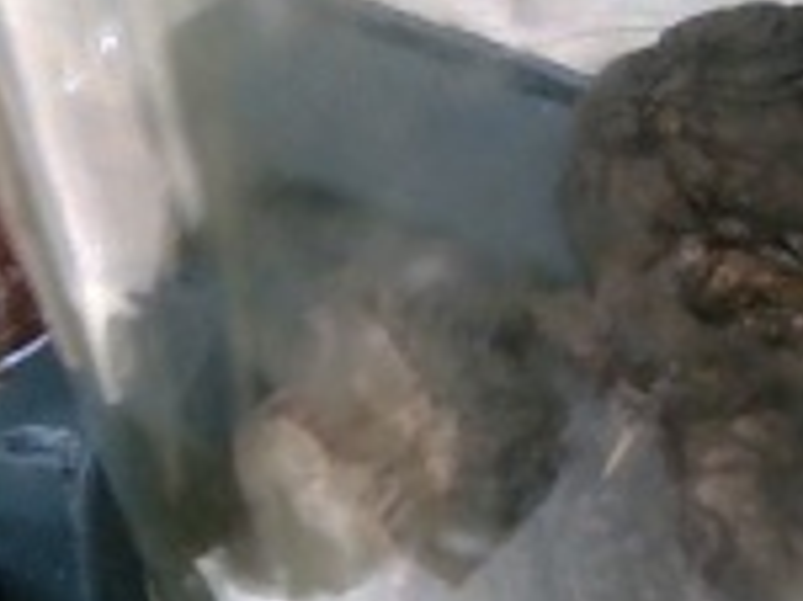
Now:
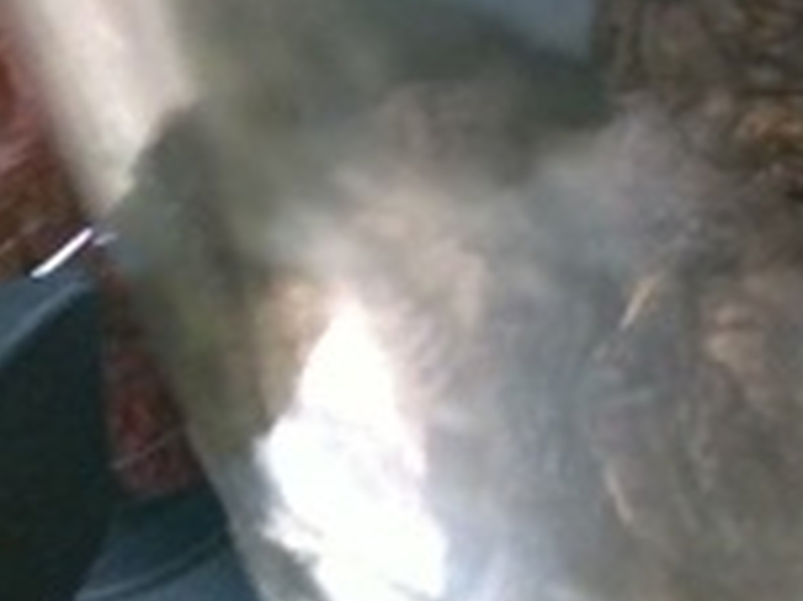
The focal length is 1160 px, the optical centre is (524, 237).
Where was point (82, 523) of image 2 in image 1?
on the gripper
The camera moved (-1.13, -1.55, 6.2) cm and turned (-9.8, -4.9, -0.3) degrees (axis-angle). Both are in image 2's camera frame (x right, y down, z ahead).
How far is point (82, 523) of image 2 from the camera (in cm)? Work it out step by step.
In image 1: it moves with the camera, so can't triangulate
Depth by eye ≈ 8.5 cm
